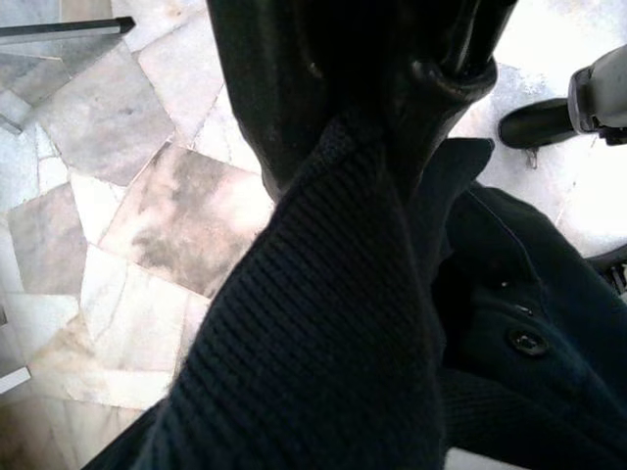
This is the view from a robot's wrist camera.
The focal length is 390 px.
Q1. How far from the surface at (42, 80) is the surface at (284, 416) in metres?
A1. 1.113 metres.

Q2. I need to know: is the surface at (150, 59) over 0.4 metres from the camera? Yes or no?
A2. Yes.

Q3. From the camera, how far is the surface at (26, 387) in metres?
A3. 1.080 metres.

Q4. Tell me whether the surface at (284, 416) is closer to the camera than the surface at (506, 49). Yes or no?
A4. Yes.

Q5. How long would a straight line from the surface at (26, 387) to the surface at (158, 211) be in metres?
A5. 0.696 metres.

